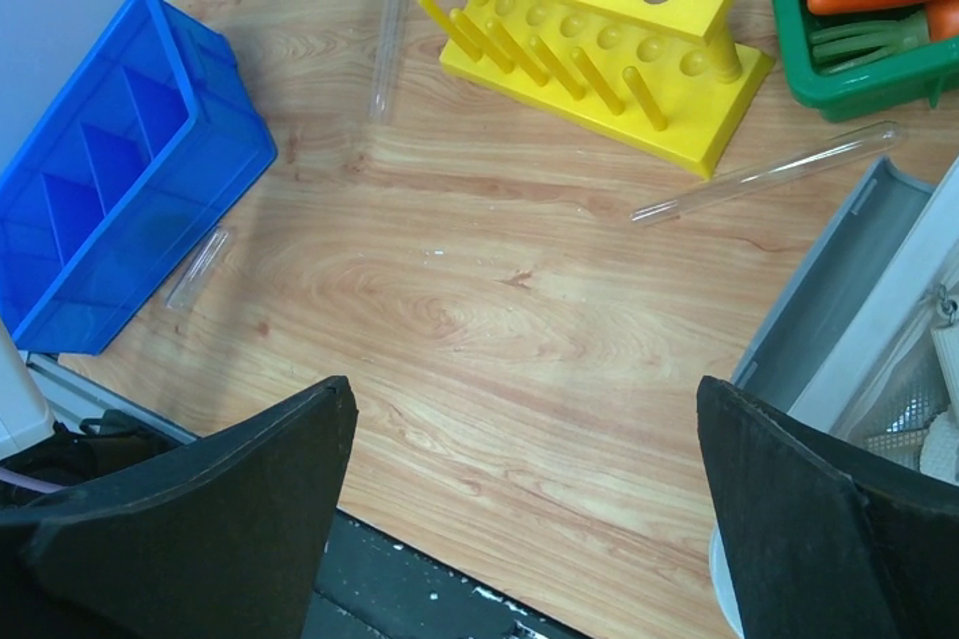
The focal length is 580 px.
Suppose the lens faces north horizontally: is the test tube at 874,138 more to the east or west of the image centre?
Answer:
east
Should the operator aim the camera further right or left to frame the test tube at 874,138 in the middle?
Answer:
right
